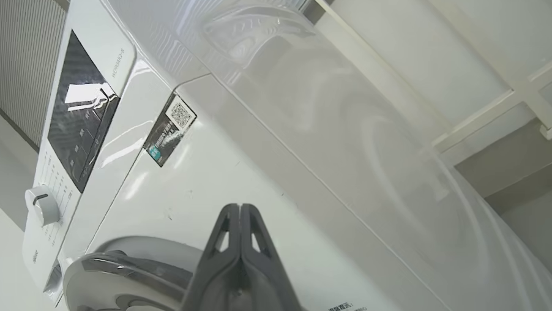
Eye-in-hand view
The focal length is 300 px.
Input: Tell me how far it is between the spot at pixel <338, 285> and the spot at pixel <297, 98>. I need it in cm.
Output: 20 cm
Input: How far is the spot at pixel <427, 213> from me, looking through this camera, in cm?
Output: 38 cm
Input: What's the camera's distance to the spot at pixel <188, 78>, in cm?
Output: 23 cm
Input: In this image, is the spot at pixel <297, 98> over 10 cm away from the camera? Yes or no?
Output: yes
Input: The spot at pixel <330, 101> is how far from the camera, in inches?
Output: 16 in
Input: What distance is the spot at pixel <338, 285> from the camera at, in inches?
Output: 9 in
